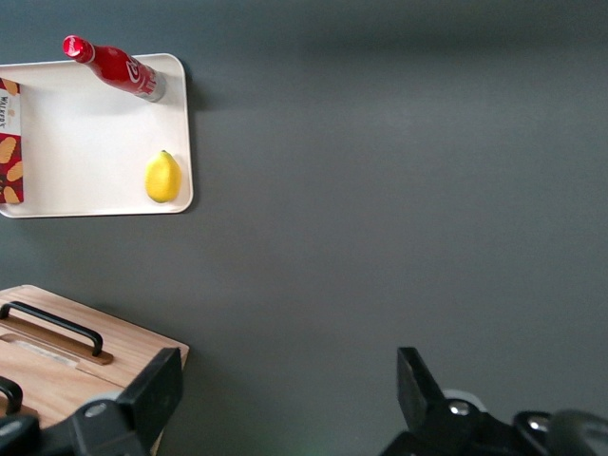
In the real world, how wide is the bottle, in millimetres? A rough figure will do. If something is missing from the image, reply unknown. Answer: 51 millimetres
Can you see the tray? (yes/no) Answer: yes
